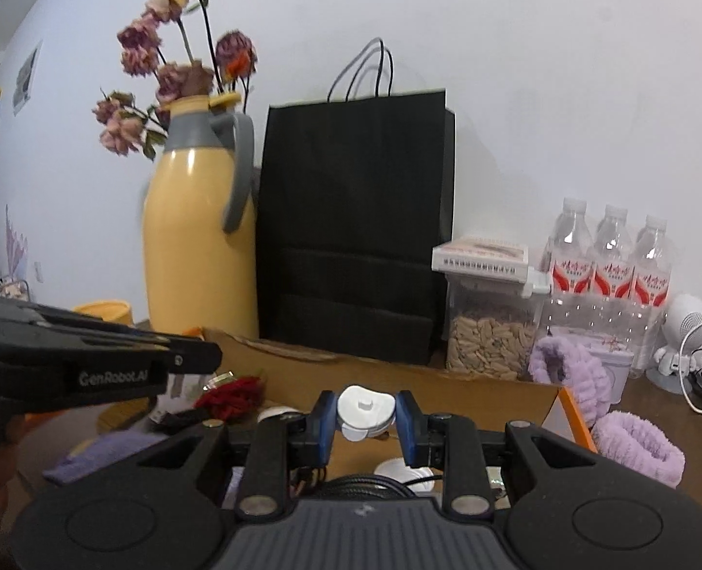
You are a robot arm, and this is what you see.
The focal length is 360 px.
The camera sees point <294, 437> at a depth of 9.2 centimetres.
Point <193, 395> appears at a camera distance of 29.9 centimetres.
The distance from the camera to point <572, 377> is 26.5 centimetres.
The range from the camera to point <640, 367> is 38.5 centimetres.
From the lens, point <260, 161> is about 56.0 centimetres away.
